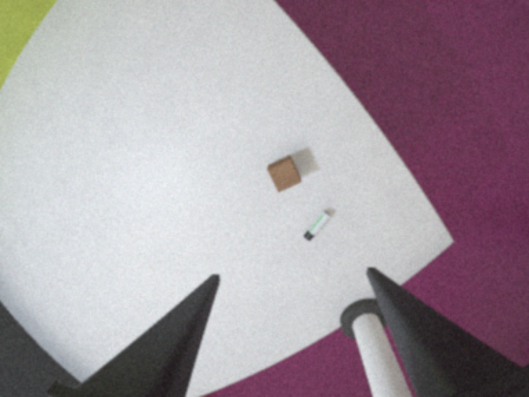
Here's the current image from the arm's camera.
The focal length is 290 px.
To aim straight at the surface at (245, 129), how far up or down in the gripper's own frame should the gripper travel, in m?
0.050 metres up

What's the distance from the claw tips to the battery at (316, 226), in m?
roughly 0.296 metres

Determine which is closer to the fingertips between the cube at (283, 173) and the surface at (299, 190).
the cube at (283, 173)

How far must the fingertips go to be at the surface at (395, 213), in m?
roughly 0.349 metres

How much lateral travel brings the tool tip in line with the surface at (245, 129), in m?
0.060 metres to the left

how far do I still have to push forward to be even with the surface at (245, 129)
[m]
roughly 0.288 metres

